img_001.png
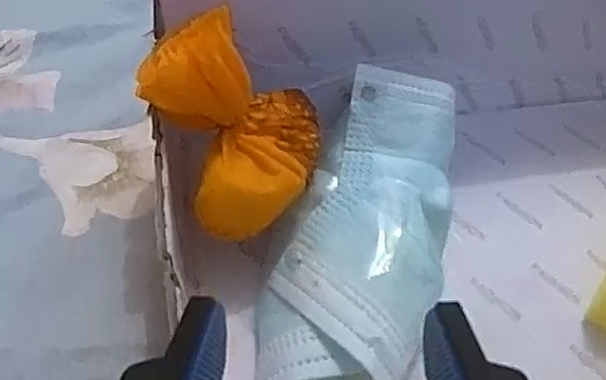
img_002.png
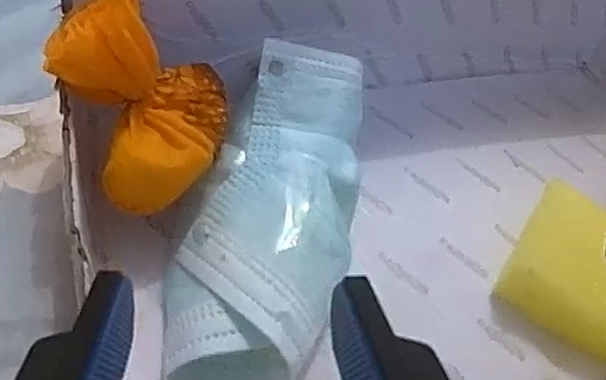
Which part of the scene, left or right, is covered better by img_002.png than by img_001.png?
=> Right
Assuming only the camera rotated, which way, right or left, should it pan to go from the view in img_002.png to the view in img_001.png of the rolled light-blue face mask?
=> Left
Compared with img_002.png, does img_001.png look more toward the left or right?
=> Left
